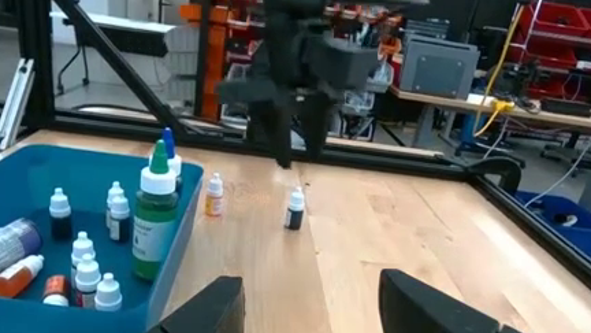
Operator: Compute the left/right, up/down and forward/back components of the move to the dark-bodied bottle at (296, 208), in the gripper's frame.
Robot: Right by 1.6 cm; down by 11.6 cm; forward by 36.8 cm.
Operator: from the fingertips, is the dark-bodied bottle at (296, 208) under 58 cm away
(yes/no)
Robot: Yes.
